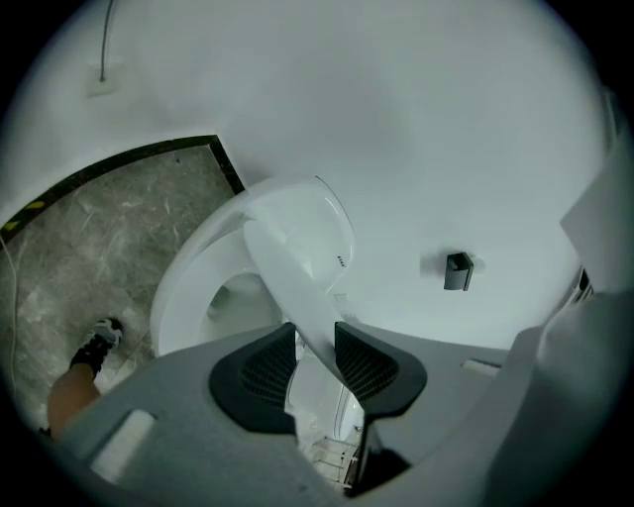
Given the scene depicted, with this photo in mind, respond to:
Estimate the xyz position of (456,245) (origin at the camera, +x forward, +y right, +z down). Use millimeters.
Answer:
(575, 683, -29)

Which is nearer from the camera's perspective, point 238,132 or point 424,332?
point 238,132

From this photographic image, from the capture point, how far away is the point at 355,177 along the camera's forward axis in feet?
1.895

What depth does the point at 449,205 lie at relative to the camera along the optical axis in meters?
0.500

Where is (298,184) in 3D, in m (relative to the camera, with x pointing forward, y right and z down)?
(0.331, -0.042, -0.155)

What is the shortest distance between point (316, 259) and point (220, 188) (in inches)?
27.63

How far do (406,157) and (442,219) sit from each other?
31.3 centimetres

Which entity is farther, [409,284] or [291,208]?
[409,284]

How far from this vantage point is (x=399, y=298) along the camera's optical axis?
868 millimetres

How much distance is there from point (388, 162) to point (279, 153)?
0.474 meters

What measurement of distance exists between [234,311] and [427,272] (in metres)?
0.941

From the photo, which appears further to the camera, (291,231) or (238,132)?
(238,132)

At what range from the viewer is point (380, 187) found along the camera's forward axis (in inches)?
22.31

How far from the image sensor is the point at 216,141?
63.7 centimetres

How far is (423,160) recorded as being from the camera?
1.477ft

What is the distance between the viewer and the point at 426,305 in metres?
0.829

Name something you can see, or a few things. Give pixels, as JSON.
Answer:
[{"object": "small dark wall fitting", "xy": [458, 270]}, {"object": "seat ring", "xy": [188, 287]}]

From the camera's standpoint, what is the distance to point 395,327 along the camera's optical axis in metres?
1.043
